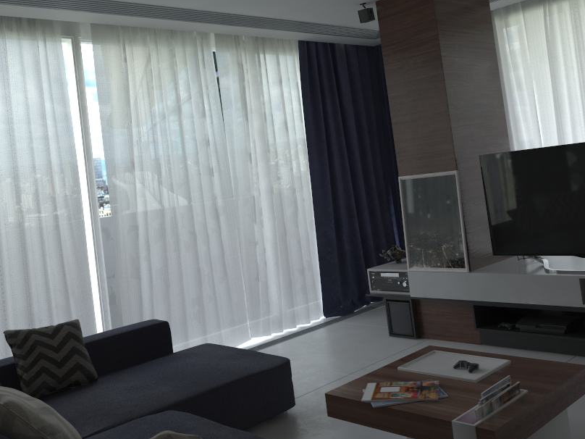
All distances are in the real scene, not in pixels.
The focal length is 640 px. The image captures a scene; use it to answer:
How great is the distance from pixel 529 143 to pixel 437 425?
12.4 feet

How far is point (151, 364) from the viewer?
3.78 metres

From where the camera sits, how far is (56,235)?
166 inches

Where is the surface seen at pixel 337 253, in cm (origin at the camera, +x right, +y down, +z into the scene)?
(41, 31, 602)

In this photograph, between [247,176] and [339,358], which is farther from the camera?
[247,176]

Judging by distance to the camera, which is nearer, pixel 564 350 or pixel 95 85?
pixel 564 350

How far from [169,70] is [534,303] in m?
3.06

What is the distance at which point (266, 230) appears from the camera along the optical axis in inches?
217

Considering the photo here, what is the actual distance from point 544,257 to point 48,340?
3.39 m

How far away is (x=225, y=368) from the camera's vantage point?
3.55 m

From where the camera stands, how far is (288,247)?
18.5 feet

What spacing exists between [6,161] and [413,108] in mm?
2835

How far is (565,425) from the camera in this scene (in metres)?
2.85

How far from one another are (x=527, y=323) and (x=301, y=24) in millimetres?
2845

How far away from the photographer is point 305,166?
5.84 metres

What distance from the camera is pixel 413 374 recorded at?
3.01 metres

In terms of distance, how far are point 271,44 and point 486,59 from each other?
1.85 m

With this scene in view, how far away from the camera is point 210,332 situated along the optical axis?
508cm

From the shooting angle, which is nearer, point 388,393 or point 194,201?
point 388,393

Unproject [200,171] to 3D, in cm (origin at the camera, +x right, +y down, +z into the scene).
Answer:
(-73, -38, 501)

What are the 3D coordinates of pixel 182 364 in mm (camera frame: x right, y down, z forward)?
(-619, 811, 3683)

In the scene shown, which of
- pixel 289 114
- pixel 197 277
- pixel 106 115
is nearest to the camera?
pixel 106 115

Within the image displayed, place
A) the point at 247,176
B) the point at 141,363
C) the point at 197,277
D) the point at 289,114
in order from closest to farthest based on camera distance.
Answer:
the point at 141,363, the point at 197,277, the point at 247,176, the point at 289,114
